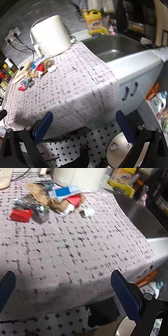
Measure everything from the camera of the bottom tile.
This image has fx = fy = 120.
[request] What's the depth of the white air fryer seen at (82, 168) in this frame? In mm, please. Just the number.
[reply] 367
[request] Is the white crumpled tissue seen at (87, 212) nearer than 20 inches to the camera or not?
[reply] yes
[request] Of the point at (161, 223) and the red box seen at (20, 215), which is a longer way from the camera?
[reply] point at (161, 223)
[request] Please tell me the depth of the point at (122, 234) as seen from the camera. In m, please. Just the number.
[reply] 0.389
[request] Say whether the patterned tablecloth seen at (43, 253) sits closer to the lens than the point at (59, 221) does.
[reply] yes
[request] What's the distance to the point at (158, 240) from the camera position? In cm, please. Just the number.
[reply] 48.2
